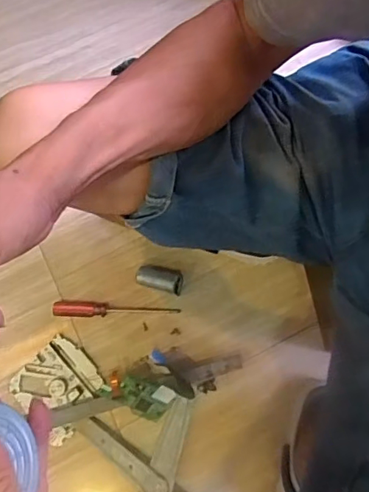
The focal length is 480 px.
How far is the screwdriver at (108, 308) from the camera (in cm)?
75.5
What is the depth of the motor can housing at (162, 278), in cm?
76.8
